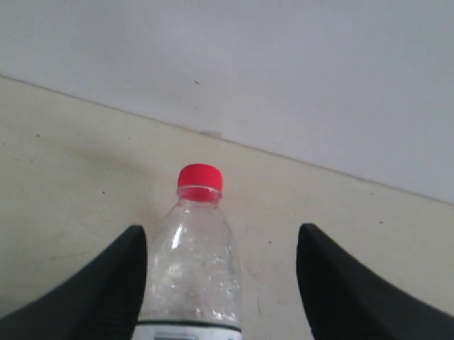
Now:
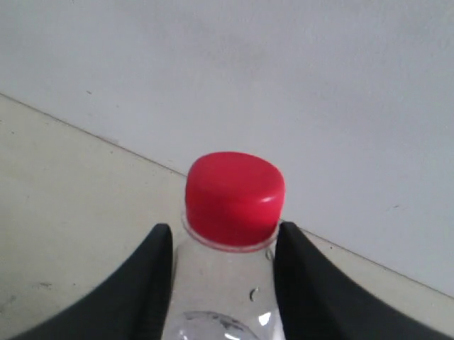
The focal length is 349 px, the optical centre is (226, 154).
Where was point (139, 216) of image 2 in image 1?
[252, 199]
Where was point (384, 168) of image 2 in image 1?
out of view
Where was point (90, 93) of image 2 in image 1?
[197, 84]
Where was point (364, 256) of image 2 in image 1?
out of view
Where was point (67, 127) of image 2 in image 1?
[174, 128]
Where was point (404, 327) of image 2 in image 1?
on the gripper
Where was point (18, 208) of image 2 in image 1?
[144, 200]
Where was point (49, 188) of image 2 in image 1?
[167, 180]
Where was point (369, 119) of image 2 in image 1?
out of view
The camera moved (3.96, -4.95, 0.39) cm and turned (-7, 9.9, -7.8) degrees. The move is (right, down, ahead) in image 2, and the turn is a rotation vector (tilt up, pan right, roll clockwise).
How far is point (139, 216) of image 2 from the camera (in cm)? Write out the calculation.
In image 1: (252, 199)
Lens distortion: small
With the camera's turn undone = (252, 199) rotated by (7, -9.9, 7.8) degrees = (188, 155)
Disparity in y = 155 - 216 = -61 px
Pixels from centre = 155 - 154 = 1 px
Depth = (focal length * move down - pixels from centre * move ahead) / disparity = (349 * (-4.95) - 1 * 0.39) / (-61) = (-1727.55 - 0.39) / (-61) = -1727.94 / (-61) = 28.3 cm
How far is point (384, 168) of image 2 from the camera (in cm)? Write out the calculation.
In image 1: out of view, so can't triangulate
Estimated depth ≈ 22.2 cm
